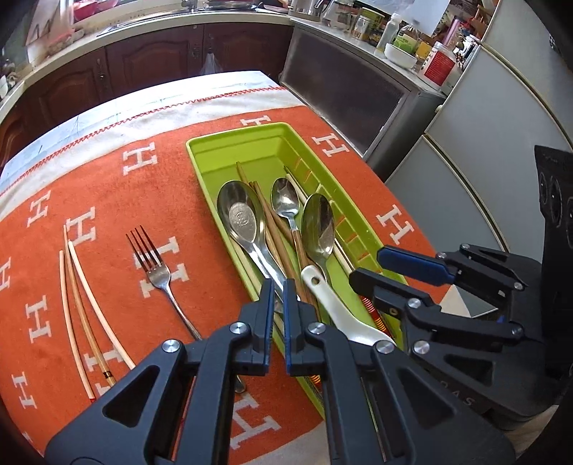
Input: Checking: how far is the spot at pixel (258, 390) from my camera right now? Reply in plain English.
Output: The distance from the camera to the spot at pixel (258, 390) is 138 mm.
Input: Has the spot at pixel (107, 210) got more than 400 mm of space between it and the camera?
Output: nope
Input: Let me know whether the spot at pixel (201, 165) is farther from the camera than 400 mm.
Output: nope
Input: Depth of the spot at pixel (207, 86) from the viewer? Reply in plain English.
Output: Relative to the camera, the spot at pixel (207, 86) sits at a depth of 351 mm.
Input: Estimate the camera's range to the spot at pixel (176, 205). Reply in plain English.
Output: The camera is separated from the spot at pixel (176, 205) by 207 mm.
Input: Report the depth value at the spot at pixel (363, 300). Reply in plain English.
Output: The distance between the lens and the spot at pixel (363, 300) is 190 mm.
Input: Depth reading at the spot at pixel (284, 380)? Reply in plain English.
Output: By my estimate, the spot at pixel (284, 380) is 146 mm from the camera.
Input: How far are the spot at pixel (284, 380) and the spot at pixel (107, 210) from each other? Reply in plain English.
Output: The estimated distance from the spot at pixel (107, 210) to the spot at pixel (284, 380) is 241 mm.
